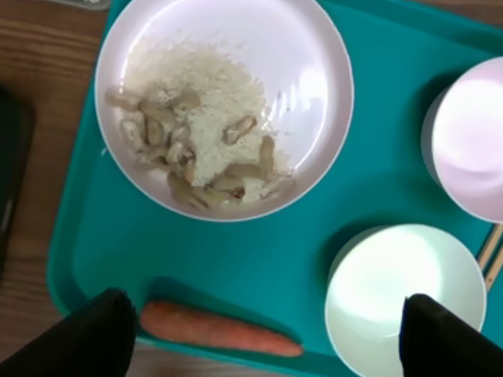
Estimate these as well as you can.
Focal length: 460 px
In this wrist-camera shot, is the large white bowl at 229,4 to the right or the left of the smaller white bowl at 400,261?
Left
Taking the smaller white bowl at 400,261 as the reference point, is the carrot at 178,324 to the right or to the left in the picture?
Left
Which is it in the photo: is the large white bowl at 229,4 up or down from the carrot at 178,324?
Up
The smaller white bowl at 400,261 doesn't move. Which direction in the frame, up or down, does the large white bowl at 229,4 have to travel to reach it?
Down
Quick check: is the large white bowl at 229,4 more than 17 in wide? Write 1 for yes and 0 for no.
0
